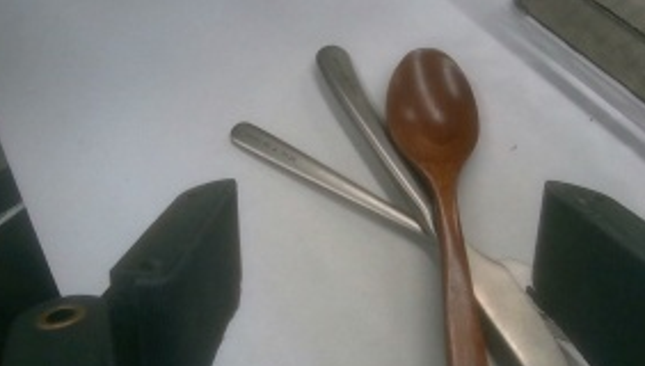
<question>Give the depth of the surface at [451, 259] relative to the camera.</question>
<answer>184 millimeters.</answer>
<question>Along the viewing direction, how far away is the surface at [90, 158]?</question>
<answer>247 millimeters.</answer>
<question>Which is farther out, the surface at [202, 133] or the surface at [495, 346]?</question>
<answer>The surface at [202, 133].</answer>
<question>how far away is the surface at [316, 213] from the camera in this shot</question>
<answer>219 millimeters.</answer>
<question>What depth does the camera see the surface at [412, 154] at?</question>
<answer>209 millimeters.</answer>
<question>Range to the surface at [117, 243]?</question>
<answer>224 millimeters.</answer>
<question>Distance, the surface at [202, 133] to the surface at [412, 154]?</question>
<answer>104 millimeters.</answer>
